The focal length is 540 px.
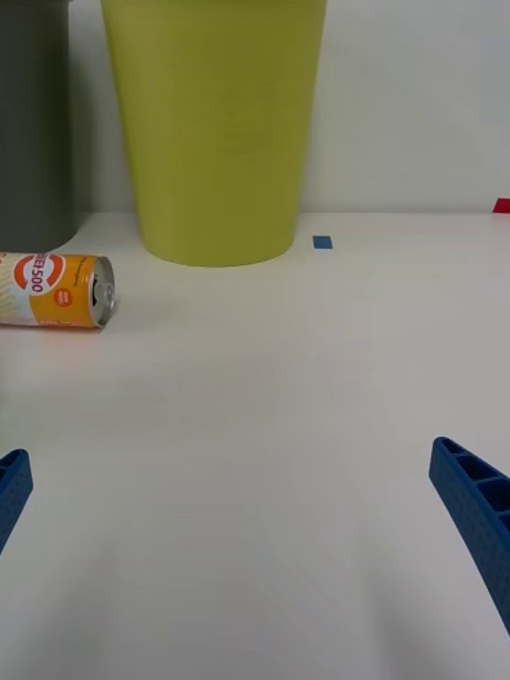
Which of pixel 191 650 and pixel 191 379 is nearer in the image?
pixel 191 650

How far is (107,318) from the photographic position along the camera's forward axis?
411 millimetres

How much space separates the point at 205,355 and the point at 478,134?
0.447m

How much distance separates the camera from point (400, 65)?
569mm

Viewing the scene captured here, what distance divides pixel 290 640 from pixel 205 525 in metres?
0.062

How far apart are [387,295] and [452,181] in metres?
0.265

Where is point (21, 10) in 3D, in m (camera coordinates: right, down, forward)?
(-0.192, -0.271, 0.416)

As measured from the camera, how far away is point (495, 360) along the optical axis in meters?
0.375

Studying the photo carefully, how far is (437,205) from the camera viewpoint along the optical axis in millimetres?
654

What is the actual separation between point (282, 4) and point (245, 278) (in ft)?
0.722

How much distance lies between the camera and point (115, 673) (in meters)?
0.195

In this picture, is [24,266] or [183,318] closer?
[24,266]

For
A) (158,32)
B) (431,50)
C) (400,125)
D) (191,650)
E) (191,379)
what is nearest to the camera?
(191,650)

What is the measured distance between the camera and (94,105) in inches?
23.00

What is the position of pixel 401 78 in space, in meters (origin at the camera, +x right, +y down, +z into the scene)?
(0.159, -0.285, 0.576)

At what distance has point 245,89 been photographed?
0.420 metres

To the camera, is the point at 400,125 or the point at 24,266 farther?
the point at 400,125

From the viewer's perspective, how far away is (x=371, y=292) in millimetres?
464

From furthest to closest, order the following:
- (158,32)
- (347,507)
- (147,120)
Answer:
(147,120) → (158,32) → (347,507)

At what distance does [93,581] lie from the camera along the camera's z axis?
0.738 feet

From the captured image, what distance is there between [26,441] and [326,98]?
48.2 centimetres

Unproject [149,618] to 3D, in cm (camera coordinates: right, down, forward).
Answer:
(-4.0, 10.6, 21.2)

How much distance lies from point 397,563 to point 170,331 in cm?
22.9
